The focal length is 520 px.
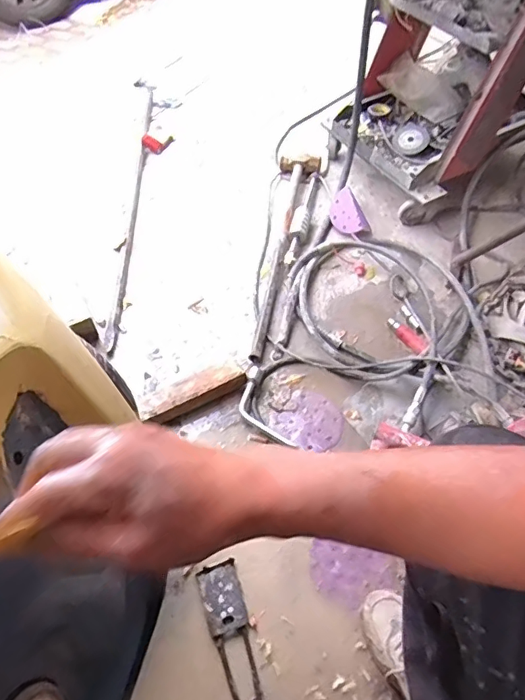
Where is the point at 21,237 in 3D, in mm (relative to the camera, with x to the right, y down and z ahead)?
(-696, -325, 1489)

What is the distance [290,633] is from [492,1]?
1600 millimetres

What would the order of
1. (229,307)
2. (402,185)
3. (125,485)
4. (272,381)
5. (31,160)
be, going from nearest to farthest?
1. (125,485)
2. (272,381)
3. (229,307)
4. (402,185)
5. (31,160)

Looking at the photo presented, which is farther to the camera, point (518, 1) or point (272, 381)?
point (518, 1)

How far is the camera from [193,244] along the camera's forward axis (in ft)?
4.481

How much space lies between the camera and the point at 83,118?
6.414 ft

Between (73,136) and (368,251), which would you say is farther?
(73,136)

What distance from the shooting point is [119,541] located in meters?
0.297

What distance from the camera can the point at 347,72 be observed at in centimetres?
171.7

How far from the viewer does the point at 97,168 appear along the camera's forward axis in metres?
1.671

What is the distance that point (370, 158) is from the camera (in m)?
1.403

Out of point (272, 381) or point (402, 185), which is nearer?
point (272, 381)

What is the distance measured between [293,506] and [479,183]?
1.342m

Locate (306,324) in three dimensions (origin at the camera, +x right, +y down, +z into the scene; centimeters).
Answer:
(9.8, -5.8, 115.9)

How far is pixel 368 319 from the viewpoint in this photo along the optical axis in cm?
119.7

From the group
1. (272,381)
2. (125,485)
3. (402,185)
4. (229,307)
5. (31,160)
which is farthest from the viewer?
(31,160)

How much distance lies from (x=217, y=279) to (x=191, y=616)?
75.1cm

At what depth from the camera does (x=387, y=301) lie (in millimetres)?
1217

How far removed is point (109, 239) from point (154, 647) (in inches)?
39.46

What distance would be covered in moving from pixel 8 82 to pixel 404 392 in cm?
235.6

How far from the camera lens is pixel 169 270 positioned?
1.307m

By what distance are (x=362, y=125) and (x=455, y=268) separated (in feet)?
1.736

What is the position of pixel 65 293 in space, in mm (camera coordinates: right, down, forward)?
(-461, -132, 1202)
